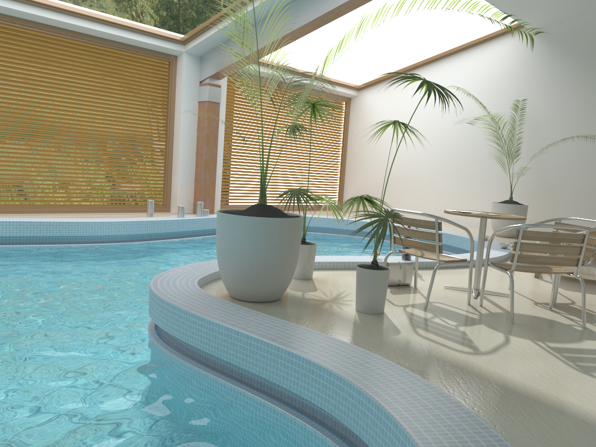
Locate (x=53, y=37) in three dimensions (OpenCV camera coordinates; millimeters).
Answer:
(-4036, -3066, 8511)

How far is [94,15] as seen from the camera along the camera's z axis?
8316 millimetres

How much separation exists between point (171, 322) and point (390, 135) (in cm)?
1043

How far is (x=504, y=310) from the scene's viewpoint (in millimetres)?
4092

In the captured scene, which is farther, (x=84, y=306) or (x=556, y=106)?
(x=556, y=106)

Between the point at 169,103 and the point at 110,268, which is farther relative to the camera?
the point at 169,103

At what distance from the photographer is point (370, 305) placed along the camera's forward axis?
12.1 ft

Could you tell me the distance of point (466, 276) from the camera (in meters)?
5.45

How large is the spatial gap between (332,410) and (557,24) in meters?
10.3

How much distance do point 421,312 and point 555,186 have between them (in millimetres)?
7763

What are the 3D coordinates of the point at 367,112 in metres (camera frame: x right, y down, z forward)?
(1.80, -2.87, 13.34)

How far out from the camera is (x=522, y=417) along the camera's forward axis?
2221 mm

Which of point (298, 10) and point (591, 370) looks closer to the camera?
point (591, 370)

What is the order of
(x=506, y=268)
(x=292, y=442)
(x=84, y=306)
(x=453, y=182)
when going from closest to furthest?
(x=292, y=442) < (x=506, y=268) < (x=84, y=306) < (x=453, y=182)

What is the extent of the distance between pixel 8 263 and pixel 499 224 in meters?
8.15

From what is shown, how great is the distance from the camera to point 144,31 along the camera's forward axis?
8.99 m

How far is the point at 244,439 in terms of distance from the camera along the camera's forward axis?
2.37 m

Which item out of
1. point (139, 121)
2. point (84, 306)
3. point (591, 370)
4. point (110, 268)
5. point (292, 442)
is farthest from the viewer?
point (139, 121)

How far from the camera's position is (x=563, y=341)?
3.36 meters

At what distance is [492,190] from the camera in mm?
11105

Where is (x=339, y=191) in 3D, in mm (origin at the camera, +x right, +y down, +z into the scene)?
(1119, -853, 13882)

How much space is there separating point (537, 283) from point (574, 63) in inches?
258

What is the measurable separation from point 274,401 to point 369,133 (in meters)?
11.2
